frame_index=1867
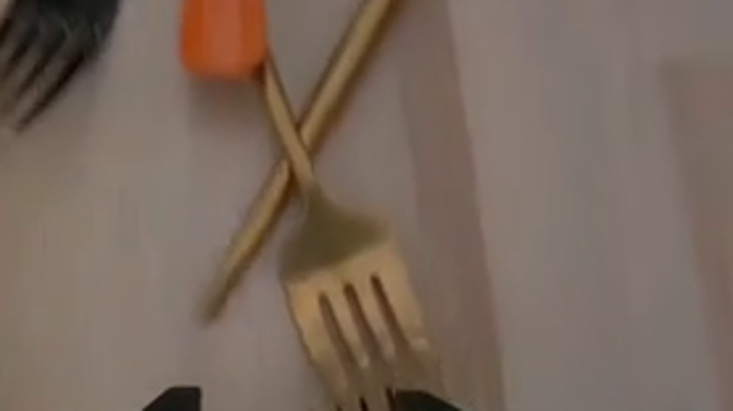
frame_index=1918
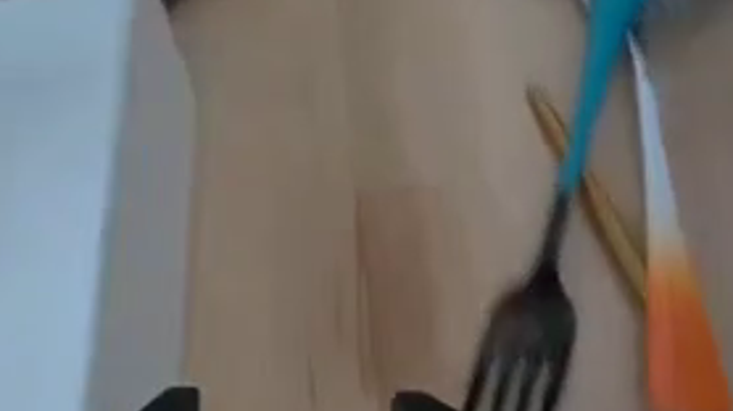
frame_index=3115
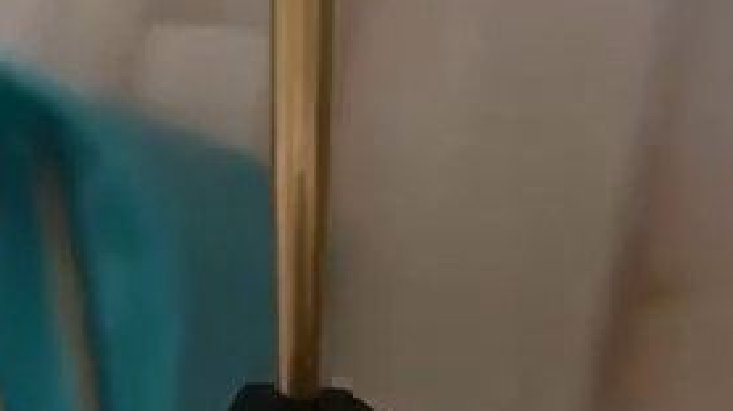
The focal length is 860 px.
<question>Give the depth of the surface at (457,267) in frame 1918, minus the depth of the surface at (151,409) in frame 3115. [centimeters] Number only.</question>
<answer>4.7</answer>
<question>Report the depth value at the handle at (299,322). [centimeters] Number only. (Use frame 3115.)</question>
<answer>10.1</answer>
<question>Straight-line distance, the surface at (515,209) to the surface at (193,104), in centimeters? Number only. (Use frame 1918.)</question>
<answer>12.5</answer>
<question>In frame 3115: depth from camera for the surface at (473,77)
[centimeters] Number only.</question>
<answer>21.5</answer>
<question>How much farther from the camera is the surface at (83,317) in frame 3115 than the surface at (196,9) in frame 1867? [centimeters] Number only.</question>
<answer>4.9</answer>
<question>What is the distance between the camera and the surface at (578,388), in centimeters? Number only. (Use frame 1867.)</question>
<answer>19.4</answer>
